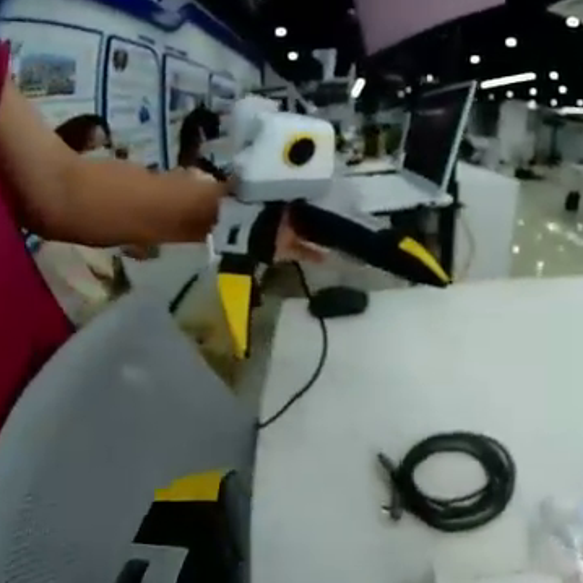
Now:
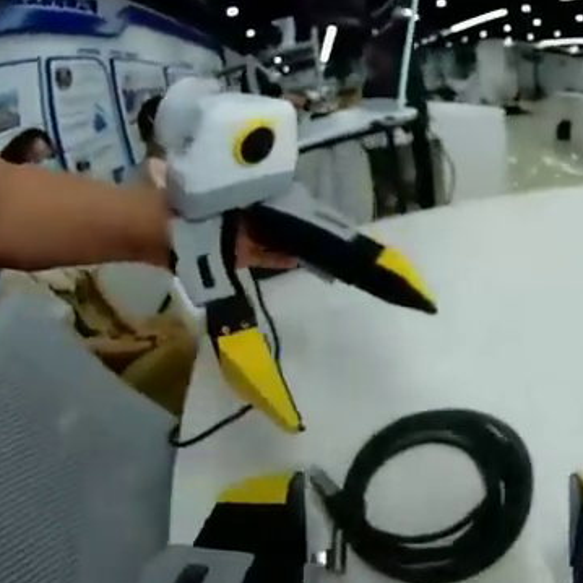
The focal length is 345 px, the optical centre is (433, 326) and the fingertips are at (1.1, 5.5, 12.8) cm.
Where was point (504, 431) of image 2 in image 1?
[501, 449]
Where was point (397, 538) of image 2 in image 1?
[432, 501]
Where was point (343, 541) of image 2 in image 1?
[400, 500]
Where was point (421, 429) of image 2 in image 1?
[448, 441]
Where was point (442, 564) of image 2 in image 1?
[459, 521]
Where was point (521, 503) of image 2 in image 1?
[506, 491]
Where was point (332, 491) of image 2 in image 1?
[394, 469]
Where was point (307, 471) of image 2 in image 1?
[378, 455]
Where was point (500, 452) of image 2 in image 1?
[498, 461]
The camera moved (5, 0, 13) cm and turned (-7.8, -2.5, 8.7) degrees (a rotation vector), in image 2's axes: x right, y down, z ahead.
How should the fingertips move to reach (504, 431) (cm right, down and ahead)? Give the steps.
Match in image 1: (501, 449)
Lens distortion: too large to triangulate
Depth by eye ≈ 19.7 cm
Right of the camera ≈ 4.2 cm
Down from the camera ≈ 6.2 cm
Offset = (right, down, depth) - fingertips = (4.2, 6.2, 19.7) - (1.1, 5.5, 12.8) = (3.1, 0.7, 6.9) cm
Between the fingers? no
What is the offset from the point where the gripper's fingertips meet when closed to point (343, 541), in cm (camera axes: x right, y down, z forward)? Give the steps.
Match in image 1: (400, 500)
Lens distortion: too large to triangulate
Depth by eye ≈ 14.9 cm
Right of the camera ≈ -4.7 cm
Down from the camera ≈ 11.1 cm
Offset = (right, down, depth) - fingertips = (-4.7, 11.1, 14.9) - (1.1, 5.5, 12.8) = (-5.8, 5.6, 2.1) cm
Between the fingers? no
